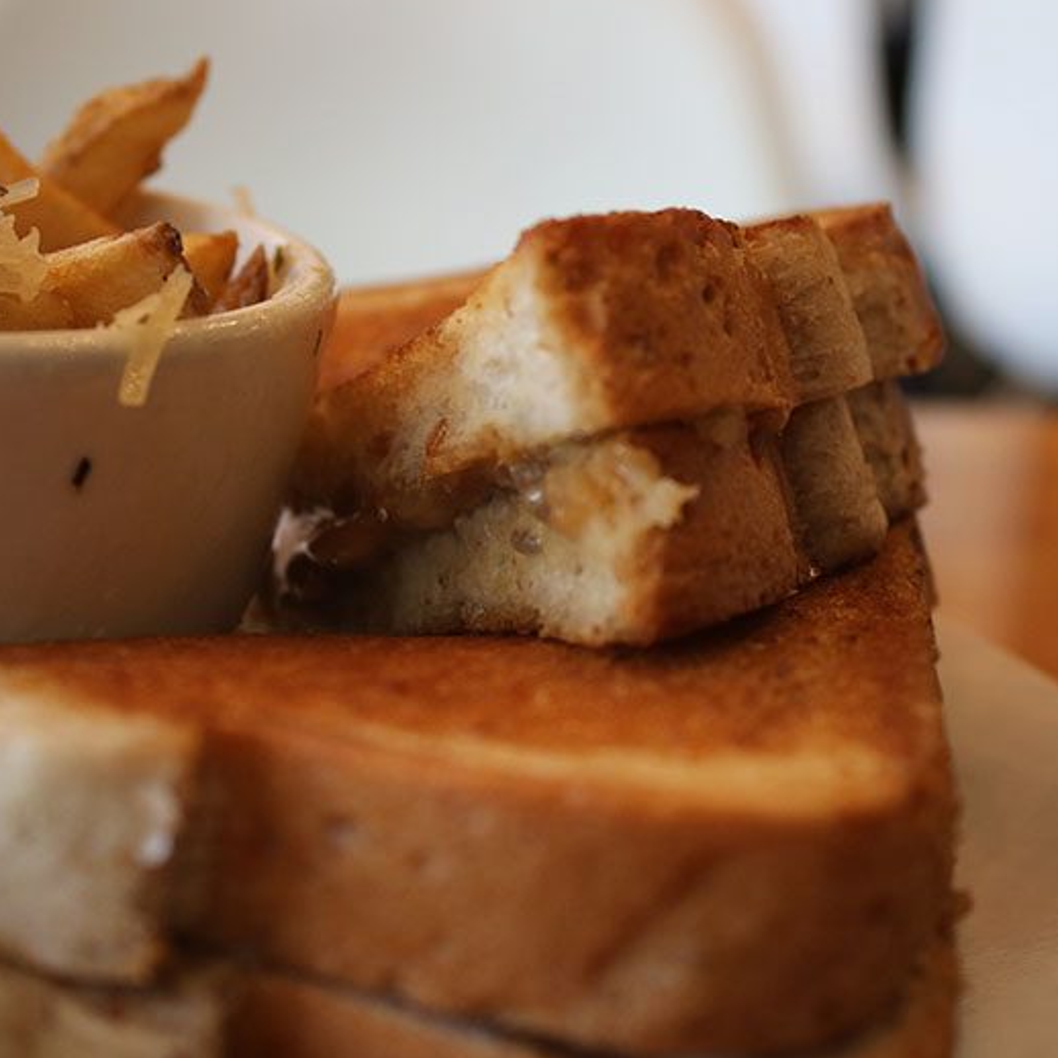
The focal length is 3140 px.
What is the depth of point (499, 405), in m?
0.284
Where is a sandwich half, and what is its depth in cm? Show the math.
Location: (611, 434)
Opposite edges: (280, 532), (936, 335)
Size in the image = √((936 - 280)² + (532 - 335)²) = 685 px
True size ≈ 6.3 cm
Depth = focal length × true size / size in the image = 3140 × 6.3 / 685 = 28.9 cm
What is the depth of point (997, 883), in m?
0.296
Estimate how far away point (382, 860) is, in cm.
24.9
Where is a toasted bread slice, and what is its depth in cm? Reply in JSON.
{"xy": [376, 811], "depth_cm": 25.0}
